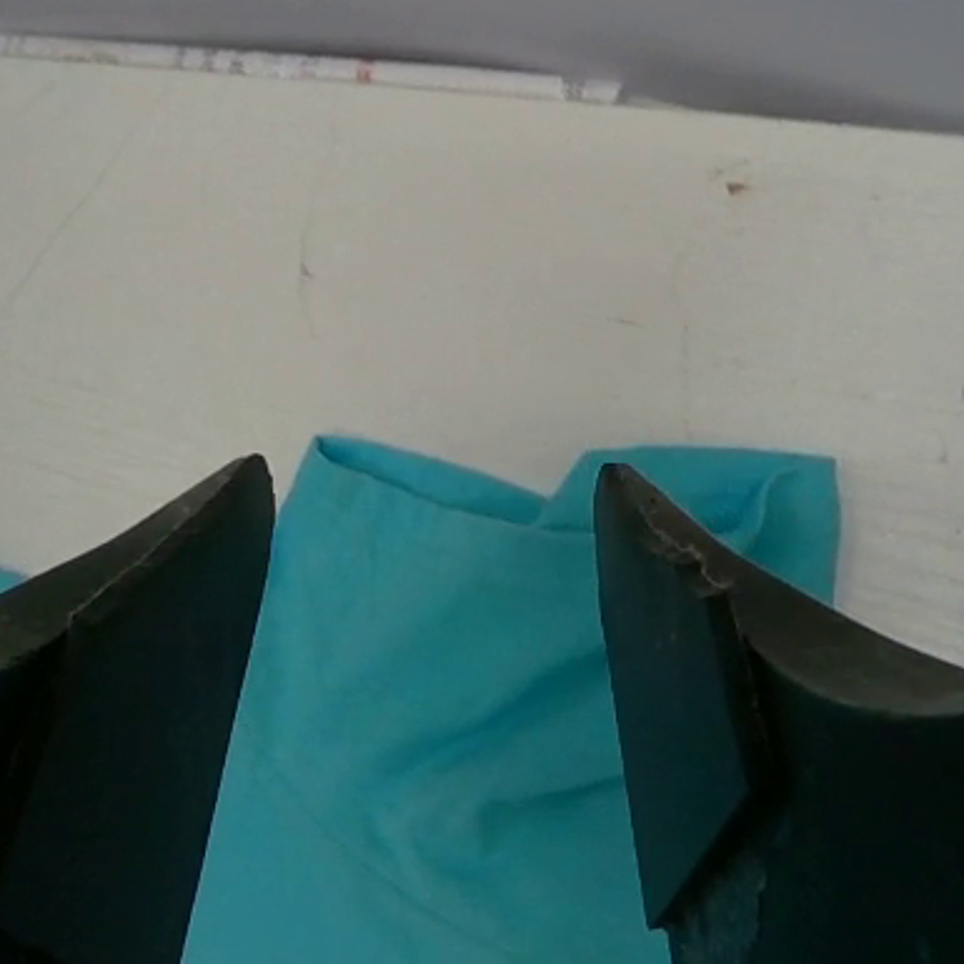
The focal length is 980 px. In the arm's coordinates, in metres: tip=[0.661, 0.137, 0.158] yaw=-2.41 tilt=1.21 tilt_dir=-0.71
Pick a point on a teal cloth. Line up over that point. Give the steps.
Teal cloth: pixel (424, 807)
Spot straight below the gripper: (585, 568)
Error right in the image ≈ -0.048 m
Error up in the image ≈ -0.061 m
Image right, in the arm's axes = (cos(yaw), sin(yaw)) = (cos(-2.41), sin(-2.41)) = (-0.744, -0.668)
Image up, in the arm's axes = (-sin(yaw), cos(yaw)) = (0.668, -0.744)
Move = error right × image right + error up × image up = -0.048 × (-0.744, -0.668) + (-0.061) × (0.668, -0.744) = (-0.005, 0.077) m
Goal = tip + move = (0.661, 0.137) + (-0.005, 0.077) = (0.656, 0.214) m
Distance to move = √((-0.005)² + 0.077²) = 0.077 m
Lined up to begin with (within 0.02 m)? 0.077 ≥ 0.02, so no
